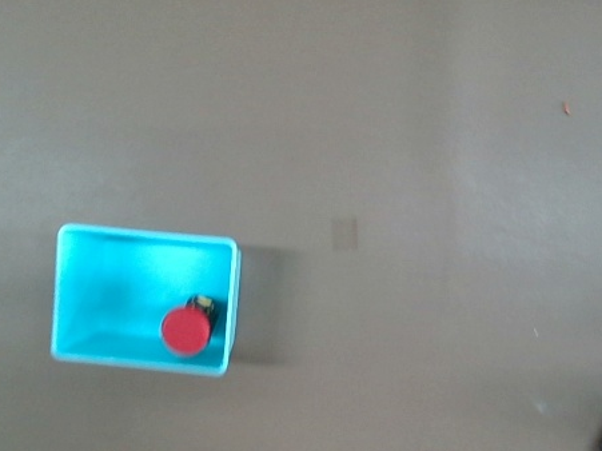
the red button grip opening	0.038 m
